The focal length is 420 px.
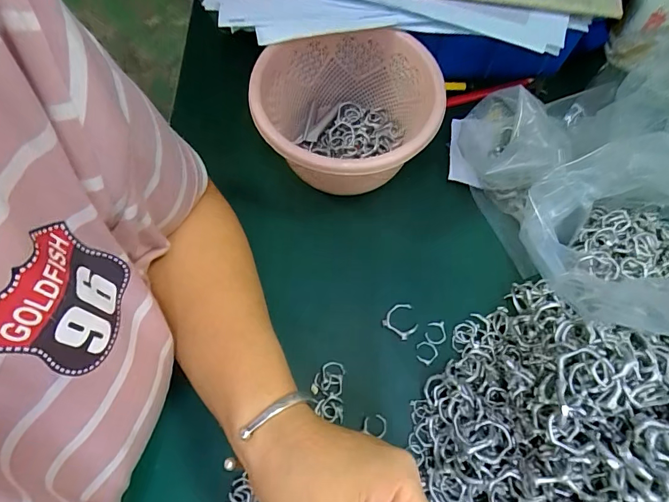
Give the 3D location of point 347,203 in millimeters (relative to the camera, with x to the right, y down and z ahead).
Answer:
(13, -44, 384)

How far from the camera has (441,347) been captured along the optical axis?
0.334 meters

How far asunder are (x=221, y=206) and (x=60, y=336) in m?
0.150

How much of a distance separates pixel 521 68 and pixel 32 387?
1.459 feet

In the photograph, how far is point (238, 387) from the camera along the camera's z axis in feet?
0.740

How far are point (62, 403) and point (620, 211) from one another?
1.167 ft

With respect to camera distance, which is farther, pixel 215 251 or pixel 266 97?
pixel 266 97

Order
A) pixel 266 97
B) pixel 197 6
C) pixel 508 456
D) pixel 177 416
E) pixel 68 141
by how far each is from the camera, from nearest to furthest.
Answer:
1. pixel 68 141
2. pixel 508 456
3. pixel 177 416
4. pixel 266 97
5. pixel 197 6

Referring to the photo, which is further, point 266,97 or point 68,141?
point 266,97

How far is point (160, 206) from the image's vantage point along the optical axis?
9.72 inches

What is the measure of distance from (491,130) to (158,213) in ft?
0.988

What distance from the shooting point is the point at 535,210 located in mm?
305

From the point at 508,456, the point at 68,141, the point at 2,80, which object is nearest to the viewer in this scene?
the point at 2,80

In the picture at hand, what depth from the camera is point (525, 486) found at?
0.806 feet

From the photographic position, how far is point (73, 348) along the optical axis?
0.186m

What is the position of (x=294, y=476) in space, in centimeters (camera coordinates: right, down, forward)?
(-1.8, 10.3, 19.2)

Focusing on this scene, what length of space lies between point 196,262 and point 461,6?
29.4cm

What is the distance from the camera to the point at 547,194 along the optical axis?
11.83 inches

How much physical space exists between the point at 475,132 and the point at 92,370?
353 millimetres

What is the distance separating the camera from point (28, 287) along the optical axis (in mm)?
163

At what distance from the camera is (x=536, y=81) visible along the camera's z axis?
0.416 metres

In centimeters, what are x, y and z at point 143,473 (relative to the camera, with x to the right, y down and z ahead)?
(-13.1, 15.4, 29.1)

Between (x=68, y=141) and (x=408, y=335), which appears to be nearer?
(x=68, y=141)
